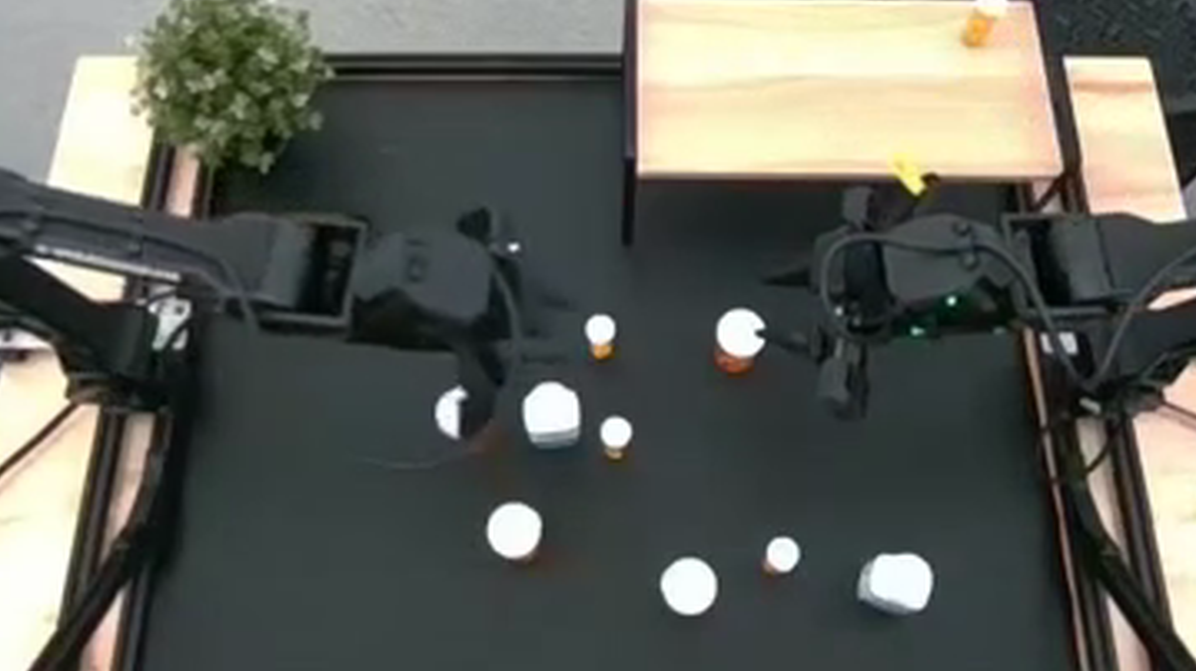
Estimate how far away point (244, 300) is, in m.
0.686
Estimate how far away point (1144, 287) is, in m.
0.699
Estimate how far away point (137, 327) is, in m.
0.913
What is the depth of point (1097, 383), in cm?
91.0
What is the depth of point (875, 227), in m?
0.839
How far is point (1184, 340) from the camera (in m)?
0.860
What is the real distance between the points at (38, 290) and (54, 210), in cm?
17.6
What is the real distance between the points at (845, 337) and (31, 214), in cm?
57.7
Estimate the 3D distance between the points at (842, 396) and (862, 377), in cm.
2.8
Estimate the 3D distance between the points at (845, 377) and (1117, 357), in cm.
28.2
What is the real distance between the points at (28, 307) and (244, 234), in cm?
22.5
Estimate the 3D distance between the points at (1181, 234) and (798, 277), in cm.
28.2
